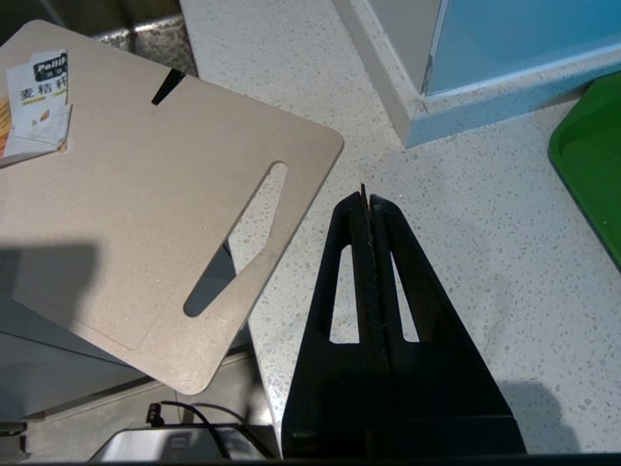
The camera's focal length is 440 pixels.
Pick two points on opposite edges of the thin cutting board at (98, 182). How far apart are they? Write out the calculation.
Actual span ≈ 24.9 cm
Opposite edges: (29, 306), (163, 66)
Span in pixels = √((163 − 29)² + (306 − 66)²) = 275 px
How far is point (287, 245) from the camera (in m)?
0.345
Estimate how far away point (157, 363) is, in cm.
31.4
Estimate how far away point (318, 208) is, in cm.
35.9
